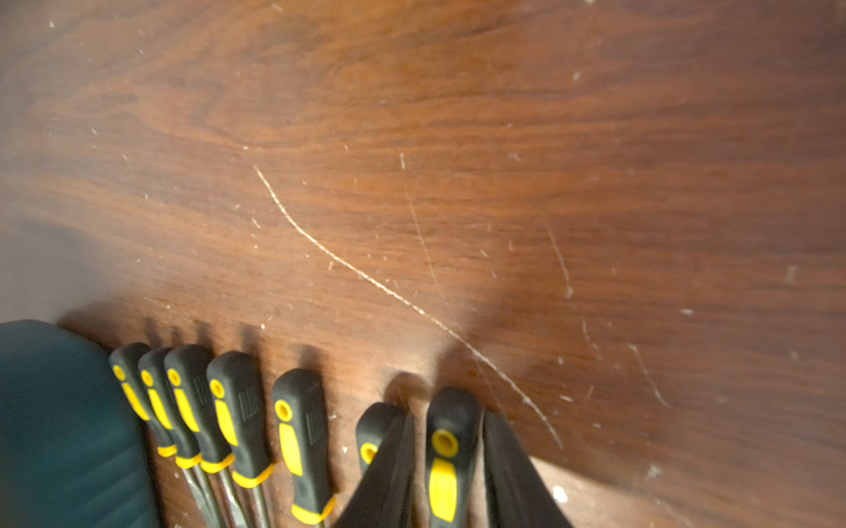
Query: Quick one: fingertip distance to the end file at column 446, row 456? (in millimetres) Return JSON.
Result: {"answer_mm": 6}
